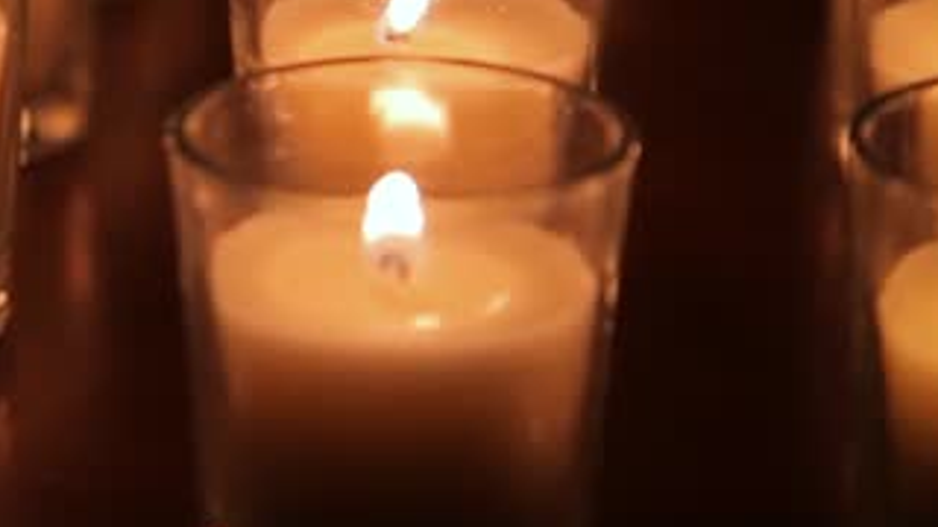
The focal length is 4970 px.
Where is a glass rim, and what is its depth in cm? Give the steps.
Pixel: (476, 68)
Opposite edges: (177, 109), (634, 127)
Apparent size = √((634 − 177)² + (127 − 109)²) = 457 px
Real size ≈ 5.6 cm
Depth = focal length × real size / apparent size = 4970 × 5.6 / 457 = 60.9 cm
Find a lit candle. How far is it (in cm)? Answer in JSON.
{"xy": [400, 402], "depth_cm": 59.9}
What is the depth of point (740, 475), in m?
0.659
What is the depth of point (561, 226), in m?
0.599
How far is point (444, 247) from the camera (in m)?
0.603
